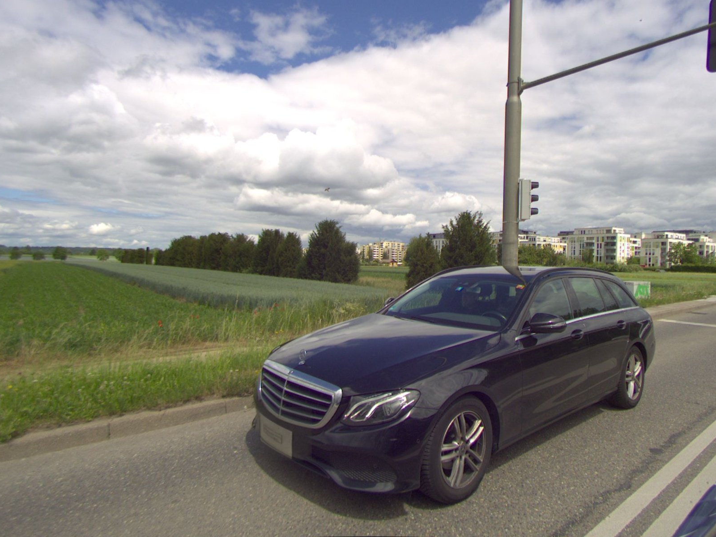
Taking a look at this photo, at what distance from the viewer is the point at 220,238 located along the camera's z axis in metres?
62.2

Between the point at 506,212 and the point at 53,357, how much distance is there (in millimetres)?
10577

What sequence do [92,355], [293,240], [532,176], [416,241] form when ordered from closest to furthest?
[532,176]
[92,355]
[416,241]
[293,240]

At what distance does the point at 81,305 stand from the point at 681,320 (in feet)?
77.6

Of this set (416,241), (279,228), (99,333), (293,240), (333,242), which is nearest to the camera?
(99,333)

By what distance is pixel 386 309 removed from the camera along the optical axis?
4.58 metres

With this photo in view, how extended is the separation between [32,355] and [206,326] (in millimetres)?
4840

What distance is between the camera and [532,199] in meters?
9.68

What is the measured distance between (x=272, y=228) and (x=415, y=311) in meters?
47.6

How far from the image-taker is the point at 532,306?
411cm

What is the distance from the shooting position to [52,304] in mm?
19026

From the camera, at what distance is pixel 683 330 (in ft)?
32.5

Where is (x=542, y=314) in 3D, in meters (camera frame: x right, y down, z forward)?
(1.79, 0.43, 4.26)

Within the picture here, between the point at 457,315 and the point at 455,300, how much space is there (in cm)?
22

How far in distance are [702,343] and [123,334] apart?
1283cm

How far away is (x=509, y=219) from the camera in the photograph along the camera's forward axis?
984 cm

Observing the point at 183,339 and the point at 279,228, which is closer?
the point at 183,339

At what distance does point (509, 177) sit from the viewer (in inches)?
390

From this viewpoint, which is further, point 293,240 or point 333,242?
point 293,240

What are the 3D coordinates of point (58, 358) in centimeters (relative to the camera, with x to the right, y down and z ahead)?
(-660, 191, 1004)

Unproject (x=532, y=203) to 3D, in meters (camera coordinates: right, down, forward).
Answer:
(3.87, -1.38, 9.67)

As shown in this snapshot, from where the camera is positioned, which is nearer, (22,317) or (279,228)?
(22,317)

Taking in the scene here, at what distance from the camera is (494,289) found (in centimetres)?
494
